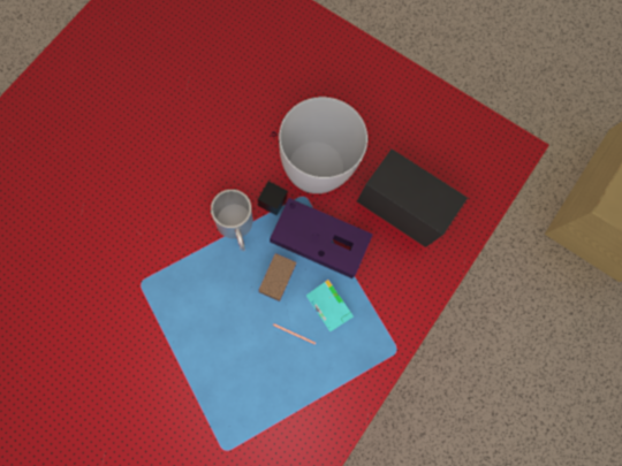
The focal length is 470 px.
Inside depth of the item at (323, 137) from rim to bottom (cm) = 13
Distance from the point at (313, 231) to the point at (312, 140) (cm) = 20
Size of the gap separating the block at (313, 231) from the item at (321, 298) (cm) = 3
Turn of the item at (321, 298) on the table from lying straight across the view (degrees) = 56
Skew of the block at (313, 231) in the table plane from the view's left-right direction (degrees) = 23
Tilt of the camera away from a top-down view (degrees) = 16
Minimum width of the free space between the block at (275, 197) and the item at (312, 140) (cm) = 2
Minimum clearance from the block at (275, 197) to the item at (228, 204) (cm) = 2
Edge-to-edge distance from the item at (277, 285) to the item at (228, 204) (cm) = 5
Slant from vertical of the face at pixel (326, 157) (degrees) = 90
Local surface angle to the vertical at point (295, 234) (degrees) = 90
